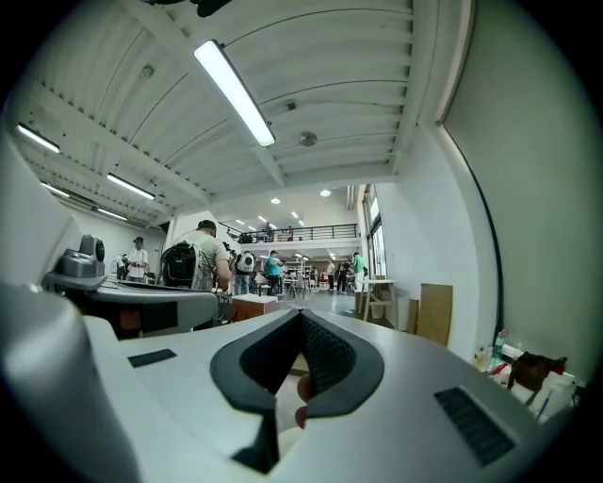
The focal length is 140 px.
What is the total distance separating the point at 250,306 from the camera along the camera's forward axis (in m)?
1.87

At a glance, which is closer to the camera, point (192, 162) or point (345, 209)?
point (192, 162)

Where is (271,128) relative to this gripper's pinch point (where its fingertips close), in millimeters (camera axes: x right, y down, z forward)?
(-336, -1444, 1393)

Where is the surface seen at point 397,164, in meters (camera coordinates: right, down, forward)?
(1.471, -1.125, 1.734)

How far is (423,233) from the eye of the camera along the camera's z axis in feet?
4.57

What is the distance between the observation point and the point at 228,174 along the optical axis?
92.01 inches

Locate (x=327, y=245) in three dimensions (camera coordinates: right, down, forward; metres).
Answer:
(0.992, 0.218, 4.911)

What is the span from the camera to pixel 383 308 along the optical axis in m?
2.35

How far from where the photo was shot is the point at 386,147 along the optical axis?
166.8 cm

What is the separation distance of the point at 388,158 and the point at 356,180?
64.8cm

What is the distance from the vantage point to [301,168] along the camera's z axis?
226.5 cm

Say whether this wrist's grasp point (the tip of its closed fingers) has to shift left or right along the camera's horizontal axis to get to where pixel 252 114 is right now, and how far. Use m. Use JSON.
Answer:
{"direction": "left", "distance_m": 0.424}

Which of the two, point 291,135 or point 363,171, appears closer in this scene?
point 291,135

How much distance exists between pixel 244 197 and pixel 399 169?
9.271 feet

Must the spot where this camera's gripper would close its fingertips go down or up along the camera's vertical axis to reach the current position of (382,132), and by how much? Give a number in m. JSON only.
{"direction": "up", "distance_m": 1.457}

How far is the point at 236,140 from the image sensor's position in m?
1.62

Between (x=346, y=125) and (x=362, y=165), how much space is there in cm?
82.9

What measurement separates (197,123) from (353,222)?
4.78 m

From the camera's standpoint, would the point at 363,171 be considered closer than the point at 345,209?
Yes

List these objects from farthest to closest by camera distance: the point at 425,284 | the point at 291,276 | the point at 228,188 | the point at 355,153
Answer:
the point at 291,276
the point at 228,188
the point at 355,153
the point at 425,284

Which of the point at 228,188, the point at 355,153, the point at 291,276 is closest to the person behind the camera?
the point at 355,153

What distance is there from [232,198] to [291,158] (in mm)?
1517

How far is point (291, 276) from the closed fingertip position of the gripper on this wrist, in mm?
4852

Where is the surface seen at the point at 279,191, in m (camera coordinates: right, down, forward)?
(-0.358, -0.879, 2.478)

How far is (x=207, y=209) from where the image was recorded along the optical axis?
312.7 centimetres

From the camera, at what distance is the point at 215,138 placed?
1.53m

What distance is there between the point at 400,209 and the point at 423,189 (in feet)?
2.48
